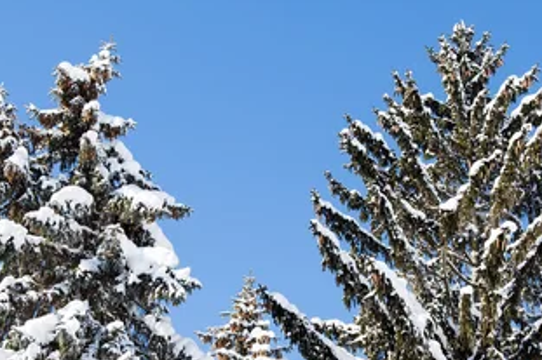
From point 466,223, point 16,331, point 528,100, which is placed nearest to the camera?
point 16,331

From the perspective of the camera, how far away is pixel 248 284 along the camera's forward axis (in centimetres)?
2384

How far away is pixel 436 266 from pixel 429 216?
1.04 m

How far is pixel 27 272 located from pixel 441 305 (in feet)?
21.0

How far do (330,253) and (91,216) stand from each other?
3.77 meters

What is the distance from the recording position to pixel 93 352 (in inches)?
386

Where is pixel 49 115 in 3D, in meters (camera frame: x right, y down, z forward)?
(-3.73, -1.09, 12.59)

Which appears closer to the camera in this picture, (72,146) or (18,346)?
(18,346)

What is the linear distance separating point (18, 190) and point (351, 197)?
5403mm

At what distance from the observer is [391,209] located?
431 inches

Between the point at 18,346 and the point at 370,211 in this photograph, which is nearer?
the point at 18,346

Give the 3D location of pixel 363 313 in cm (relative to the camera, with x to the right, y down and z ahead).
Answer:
(133, 193, 1047)

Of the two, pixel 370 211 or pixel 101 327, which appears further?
pixel 370 211

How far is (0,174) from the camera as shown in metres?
12.1

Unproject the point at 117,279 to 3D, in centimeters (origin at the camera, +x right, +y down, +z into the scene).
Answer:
(-217, 141, 1050)

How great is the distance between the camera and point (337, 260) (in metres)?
10.4

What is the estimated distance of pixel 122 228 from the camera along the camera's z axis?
11.3 m

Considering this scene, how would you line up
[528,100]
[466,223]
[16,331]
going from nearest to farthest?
[16,331], [466,223], [528,100]

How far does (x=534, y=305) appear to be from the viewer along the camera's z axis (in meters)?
12.4

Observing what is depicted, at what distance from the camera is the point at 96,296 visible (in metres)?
10.8

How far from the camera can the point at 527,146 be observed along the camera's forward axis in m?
11.0

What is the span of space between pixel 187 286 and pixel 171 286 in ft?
1.79

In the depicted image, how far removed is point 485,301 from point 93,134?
6.36 m
